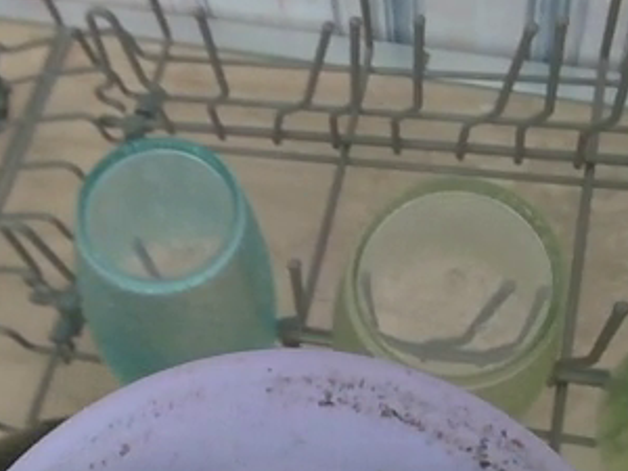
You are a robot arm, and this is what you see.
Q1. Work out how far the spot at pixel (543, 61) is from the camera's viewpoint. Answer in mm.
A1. I'd say 471 mm.

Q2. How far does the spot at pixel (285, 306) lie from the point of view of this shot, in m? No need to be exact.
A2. I'd estimate 0.40 m.

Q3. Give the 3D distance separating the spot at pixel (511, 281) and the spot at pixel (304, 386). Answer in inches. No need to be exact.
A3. roughly 6 in

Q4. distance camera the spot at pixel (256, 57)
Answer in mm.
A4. About 500 mm.

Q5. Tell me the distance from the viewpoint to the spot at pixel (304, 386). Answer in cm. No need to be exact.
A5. It's 7 cm away.

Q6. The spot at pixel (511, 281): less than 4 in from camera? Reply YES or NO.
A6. NO.

